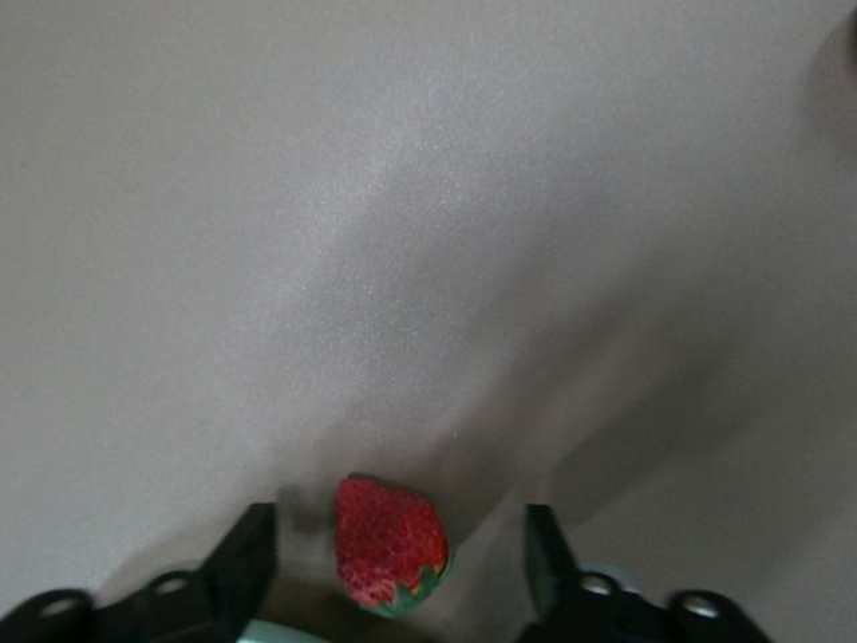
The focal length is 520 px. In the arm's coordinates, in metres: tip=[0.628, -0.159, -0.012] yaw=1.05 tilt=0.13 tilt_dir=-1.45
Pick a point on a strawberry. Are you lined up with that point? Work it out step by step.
Strawberry: pixel (394, 559)
Spot straight below the gripper: (400, 523)
Error right in the picture ≈ 0.002 m
Error up in the picture ≈ 0.004 m
Picture right, in the arm's axes = (cos(yaw), sin(yaw)) = (cos(1.05), sin(1.05)) = (0.498, 0.867)
Picture up, in the arm's axes = (-sin(yaw), cos(yaw)) = (-0.867, 0.498)
Move = error right × picture right + error up × picture up = 0.002 × (0.498, 0.867) + 0.004 × (-0.867, 0.498) = (-0.002, 0.004) m
Goal = tip + move = (0.628, -0.159) + (-0.002, 0.004) = (0.626, -0.155) m
Length of the move = √((-0.002)² + 0.004²) = 0.004 m
Lined up (within 0.02 m)? 0.004 < 0.02, so yes
